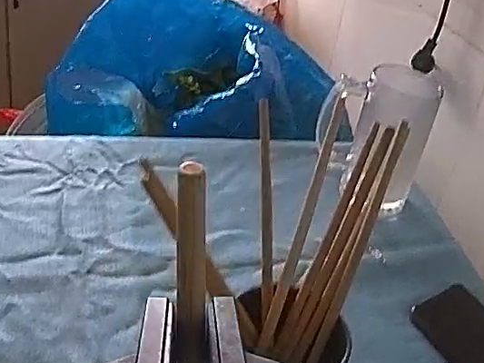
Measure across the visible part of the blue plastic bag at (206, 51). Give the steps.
True size ≈ 37.6 cm
Endpoints: (68, 49), (306, 53)
Size in pixels = √((306 − 68)² + (53 − 49)²) = 238 px
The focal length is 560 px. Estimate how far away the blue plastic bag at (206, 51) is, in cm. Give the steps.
Depth = focal length × true size ÷ size in pixels = 560 × 37.6 ÷ 238 = 88.5 cm
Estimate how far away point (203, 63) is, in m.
0.932
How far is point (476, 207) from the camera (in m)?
0.689
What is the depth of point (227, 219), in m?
0.563
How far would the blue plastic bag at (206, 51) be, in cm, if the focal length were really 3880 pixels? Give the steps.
Depth = focal length × true size ÷ size in pixels = 3880 × 37.6 ÷ 238 = 613.0 cm
